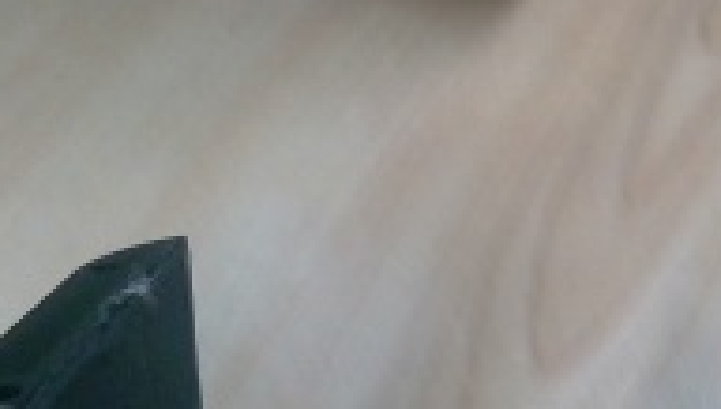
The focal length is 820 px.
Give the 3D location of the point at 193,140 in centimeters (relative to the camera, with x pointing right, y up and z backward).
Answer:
(-3.2, 1.2, -16.5)

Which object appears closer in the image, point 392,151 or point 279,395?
point 279,395

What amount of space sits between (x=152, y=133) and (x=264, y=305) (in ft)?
0.156

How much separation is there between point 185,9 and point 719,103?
4.60 inches

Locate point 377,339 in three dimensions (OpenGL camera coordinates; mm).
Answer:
(3, -23, -135)

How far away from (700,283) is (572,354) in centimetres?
2.8

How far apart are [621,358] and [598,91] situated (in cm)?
6.1

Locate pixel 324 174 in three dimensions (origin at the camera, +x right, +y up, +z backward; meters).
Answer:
(-0.006, 0.005, -0.157)

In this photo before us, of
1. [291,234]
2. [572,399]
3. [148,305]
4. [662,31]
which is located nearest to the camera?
[148,305]

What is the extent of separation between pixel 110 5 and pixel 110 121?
0.036 metres

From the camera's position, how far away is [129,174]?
160 mm

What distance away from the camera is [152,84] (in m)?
0.175

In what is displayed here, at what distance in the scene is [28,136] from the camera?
167mm

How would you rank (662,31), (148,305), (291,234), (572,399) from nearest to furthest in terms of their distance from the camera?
(148,305) → (572,399) → (291,234) → (662,31)

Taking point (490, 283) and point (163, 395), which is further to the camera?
point (490, 283)

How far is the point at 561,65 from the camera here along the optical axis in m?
0.172

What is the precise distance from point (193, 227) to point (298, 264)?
0.071ft

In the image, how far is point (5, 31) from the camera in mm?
187

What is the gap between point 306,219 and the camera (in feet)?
0.496

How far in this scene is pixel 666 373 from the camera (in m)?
0.129

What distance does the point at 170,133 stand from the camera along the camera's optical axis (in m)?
0.166

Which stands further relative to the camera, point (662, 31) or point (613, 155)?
point (662, 31)

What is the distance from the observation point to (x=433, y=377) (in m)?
0.131
